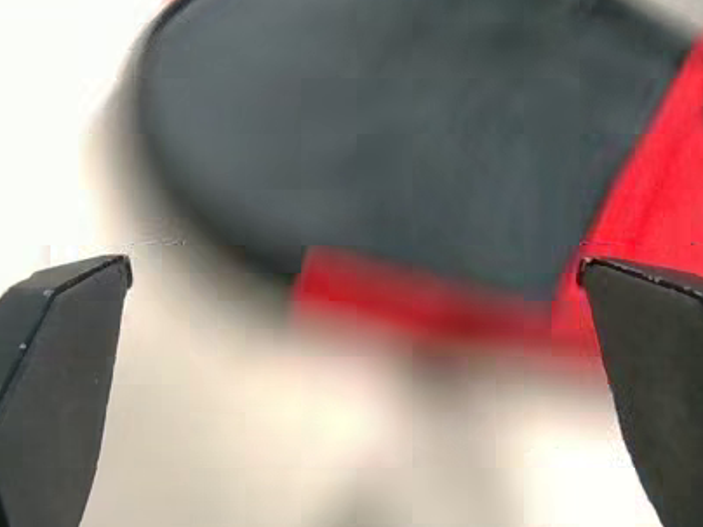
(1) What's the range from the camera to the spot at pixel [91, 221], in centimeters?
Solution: Roughly 16.4 centimetres.
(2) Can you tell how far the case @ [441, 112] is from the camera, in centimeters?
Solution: Roughly 19.5 centimetres.
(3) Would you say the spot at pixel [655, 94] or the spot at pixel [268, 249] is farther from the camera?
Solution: The spot at pixel [655, 94].
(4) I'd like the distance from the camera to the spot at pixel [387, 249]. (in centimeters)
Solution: Roughly 15.9 centimetres.
